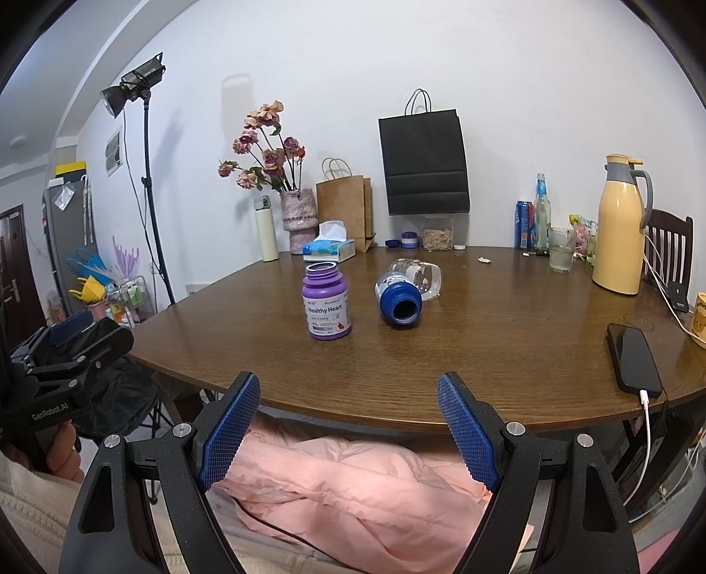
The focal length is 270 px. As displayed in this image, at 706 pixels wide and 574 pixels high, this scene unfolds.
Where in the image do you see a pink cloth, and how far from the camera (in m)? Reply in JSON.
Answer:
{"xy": [353, 481], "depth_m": 0.213}

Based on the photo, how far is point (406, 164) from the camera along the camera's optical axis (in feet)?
2.431

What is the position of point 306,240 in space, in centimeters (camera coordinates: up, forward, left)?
(22.3, 98.1, 16.0)

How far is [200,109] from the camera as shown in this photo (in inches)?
38.79

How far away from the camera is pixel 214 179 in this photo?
3.664ft

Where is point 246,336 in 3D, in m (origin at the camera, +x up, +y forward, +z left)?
(-0.058, 0.418, 0.168)

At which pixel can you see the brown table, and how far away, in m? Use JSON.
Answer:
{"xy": [485, 353], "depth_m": 0.303}

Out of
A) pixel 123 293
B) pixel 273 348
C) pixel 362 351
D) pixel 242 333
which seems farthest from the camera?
pixel 123 293

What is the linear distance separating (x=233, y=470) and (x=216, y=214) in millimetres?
1243

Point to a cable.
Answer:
(647,427)

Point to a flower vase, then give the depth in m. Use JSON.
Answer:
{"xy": [300, 220], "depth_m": 0.938}

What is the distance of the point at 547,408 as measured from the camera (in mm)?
197

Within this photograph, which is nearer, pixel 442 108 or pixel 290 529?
pixel 290 529

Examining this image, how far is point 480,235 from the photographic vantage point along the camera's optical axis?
0.856 meters

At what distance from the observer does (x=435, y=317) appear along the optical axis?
0.412 metres

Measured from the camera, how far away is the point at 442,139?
665 millimetres

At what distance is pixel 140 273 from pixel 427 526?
2.251 metres

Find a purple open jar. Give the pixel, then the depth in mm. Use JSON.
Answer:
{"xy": [325, 301], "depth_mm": 361}

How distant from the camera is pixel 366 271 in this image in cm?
68.8

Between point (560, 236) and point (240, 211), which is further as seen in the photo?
point (240, 211)

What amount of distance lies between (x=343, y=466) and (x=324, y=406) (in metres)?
0.066

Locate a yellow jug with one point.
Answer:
(620,230)

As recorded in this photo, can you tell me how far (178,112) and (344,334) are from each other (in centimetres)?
160.0
